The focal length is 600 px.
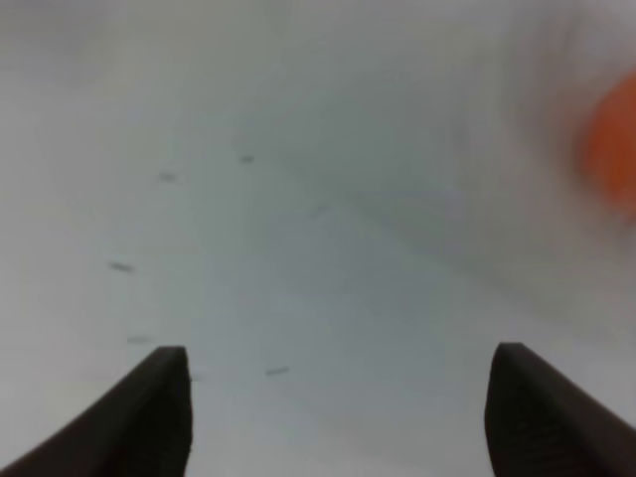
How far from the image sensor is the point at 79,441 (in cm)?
8.7

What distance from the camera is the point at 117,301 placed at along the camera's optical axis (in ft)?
0.58

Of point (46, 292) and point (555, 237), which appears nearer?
point (46, 292)

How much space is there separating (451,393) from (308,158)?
9.8cm

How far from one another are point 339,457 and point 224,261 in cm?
7.5

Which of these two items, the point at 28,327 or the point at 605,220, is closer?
the point at 28,327

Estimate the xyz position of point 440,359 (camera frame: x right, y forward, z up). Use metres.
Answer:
(0.042, 0.215, -0.042)

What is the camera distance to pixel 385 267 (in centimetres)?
20.5

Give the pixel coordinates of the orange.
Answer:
(610,150)

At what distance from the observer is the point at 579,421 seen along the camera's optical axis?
97 millimetres

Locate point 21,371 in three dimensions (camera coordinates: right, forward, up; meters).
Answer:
(-0.084, 0.168, -0.036)

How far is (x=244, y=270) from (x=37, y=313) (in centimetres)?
5.9

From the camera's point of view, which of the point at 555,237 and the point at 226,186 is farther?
the point at 555,237

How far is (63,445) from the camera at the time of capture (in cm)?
8.5

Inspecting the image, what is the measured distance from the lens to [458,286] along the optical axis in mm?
217

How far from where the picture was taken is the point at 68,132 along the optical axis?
0.17m

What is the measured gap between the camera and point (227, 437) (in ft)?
0.62

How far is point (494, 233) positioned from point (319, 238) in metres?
0.07
